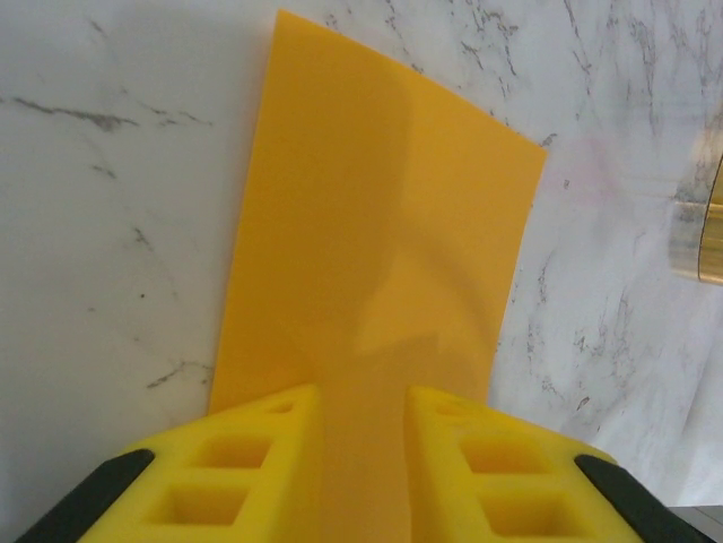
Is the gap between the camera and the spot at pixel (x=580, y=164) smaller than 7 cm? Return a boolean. False
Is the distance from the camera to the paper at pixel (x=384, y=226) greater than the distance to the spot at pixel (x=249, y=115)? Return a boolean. True
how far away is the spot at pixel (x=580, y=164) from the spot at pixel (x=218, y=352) 0.140 m.
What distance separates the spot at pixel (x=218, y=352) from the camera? 0.075 m.
